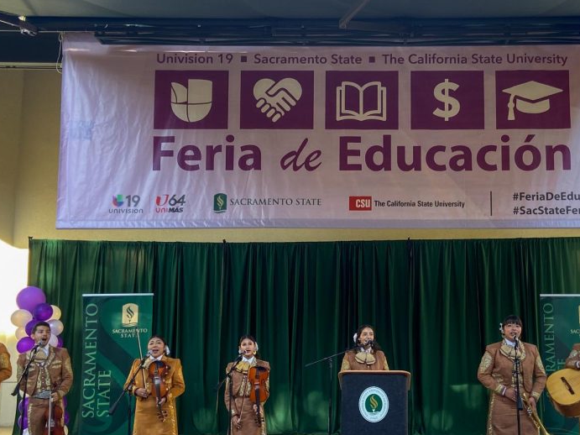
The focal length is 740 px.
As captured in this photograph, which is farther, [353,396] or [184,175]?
[184,175]

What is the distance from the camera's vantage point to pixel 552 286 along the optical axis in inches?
376

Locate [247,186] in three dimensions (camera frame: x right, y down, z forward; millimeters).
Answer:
(-354, -257, 6367)

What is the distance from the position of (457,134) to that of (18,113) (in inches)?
281

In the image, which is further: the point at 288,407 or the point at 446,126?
the point at 288,407

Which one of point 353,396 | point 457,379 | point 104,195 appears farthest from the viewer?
point 457,379

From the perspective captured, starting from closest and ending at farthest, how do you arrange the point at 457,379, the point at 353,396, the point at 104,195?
the point at 353,396
the point at 104,195
the point at 457,379

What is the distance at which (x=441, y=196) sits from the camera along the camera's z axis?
20.3 feet

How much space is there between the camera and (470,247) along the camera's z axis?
987 centimetres

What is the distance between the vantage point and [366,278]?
995cm

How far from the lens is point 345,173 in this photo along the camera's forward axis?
6329mm

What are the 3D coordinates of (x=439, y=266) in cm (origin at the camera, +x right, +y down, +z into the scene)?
(201, 66, 987)

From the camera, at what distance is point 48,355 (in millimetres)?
6306

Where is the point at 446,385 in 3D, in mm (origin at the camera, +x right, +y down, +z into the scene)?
(2040, 2194, 9505)

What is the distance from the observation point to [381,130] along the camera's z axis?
638 cm

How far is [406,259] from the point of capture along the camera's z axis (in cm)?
993

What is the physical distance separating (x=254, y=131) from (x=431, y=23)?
70.6 inches

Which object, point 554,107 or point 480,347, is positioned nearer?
point 554,107

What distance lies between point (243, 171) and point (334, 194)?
2.60 ft

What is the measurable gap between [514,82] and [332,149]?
5.50ft

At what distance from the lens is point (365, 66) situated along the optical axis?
6.53 meters

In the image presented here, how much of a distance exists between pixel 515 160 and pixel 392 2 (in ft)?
5.45

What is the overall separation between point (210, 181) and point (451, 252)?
454cm
